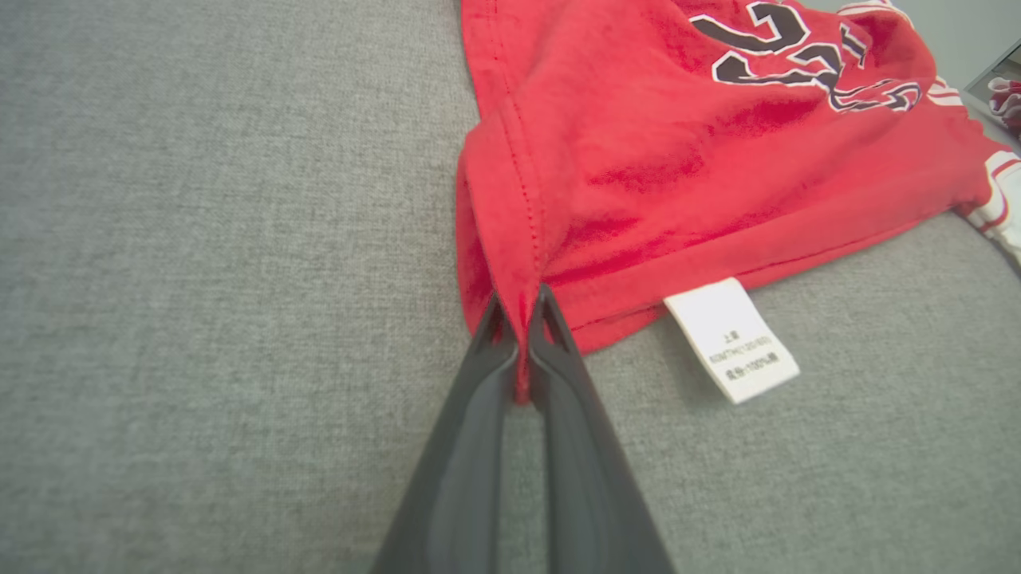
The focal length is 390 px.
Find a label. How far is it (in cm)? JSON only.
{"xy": [730, 338], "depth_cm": 10.9}
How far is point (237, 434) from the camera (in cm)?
7.9
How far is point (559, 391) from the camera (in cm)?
7.3
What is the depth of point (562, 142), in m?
0.129
